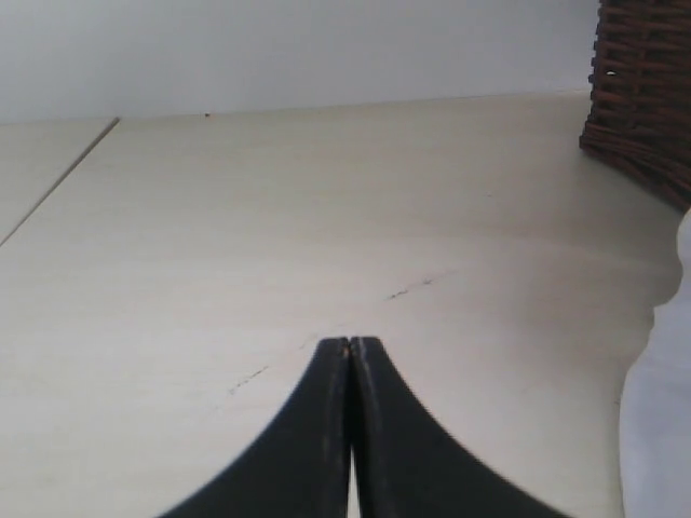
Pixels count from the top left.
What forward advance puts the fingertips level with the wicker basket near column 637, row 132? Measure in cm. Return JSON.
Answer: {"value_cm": 34}
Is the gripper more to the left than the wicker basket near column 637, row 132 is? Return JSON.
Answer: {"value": true}
